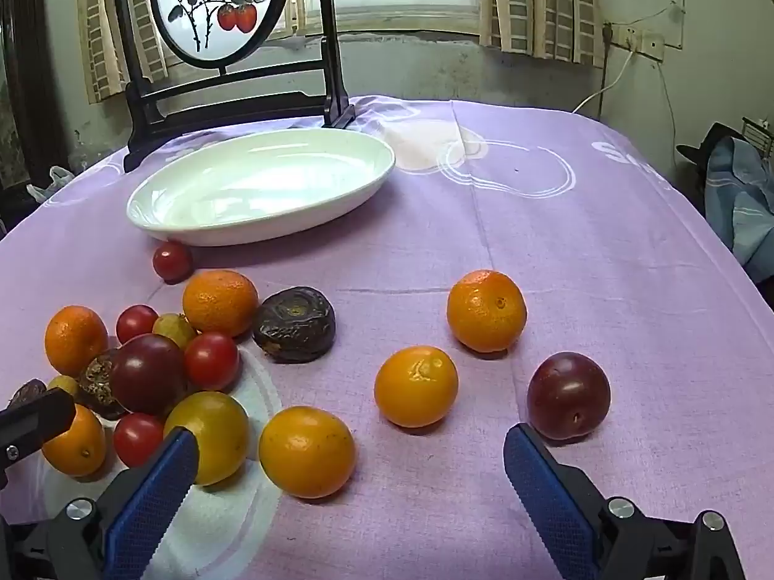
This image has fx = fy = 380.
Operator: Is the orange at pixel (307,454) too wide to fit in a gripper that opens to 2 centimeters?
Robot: Yes.
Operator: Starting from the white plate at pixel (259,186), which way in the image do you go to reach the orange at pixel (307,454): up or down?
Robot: Down.
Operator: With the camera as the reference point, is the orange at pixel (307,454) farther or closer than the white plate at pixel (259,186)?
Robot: Closer.
